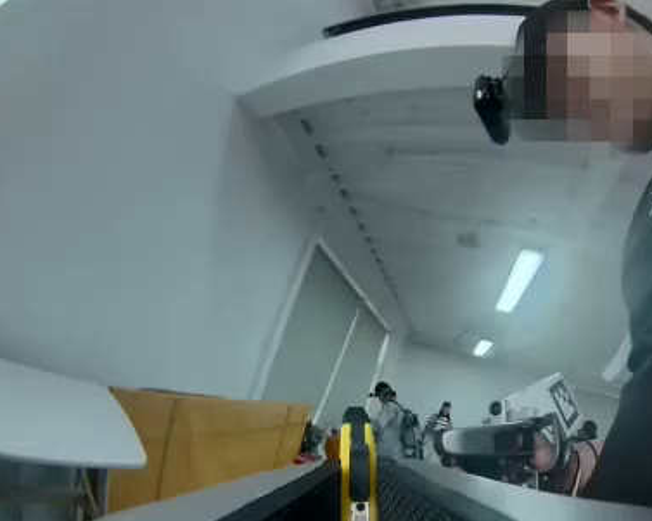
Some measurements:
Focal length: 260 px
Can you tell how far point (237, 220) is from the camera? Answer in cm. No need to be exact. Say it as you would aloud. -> one hundred seventy-three centimetres
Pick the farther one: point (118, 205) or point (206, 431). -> point (206, 431)
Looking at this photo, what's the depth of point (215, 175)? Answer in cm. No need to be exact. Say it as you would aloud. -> one hundred fifty-five centimetres
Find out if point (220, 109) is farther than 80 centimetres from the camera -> yes
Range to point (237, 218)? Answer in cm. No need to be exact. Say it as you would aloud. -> one hundred seventy-three centimetres
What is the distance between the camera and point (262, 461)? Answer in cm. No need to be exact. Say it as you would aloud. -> one hundred sixty-nine centimetres
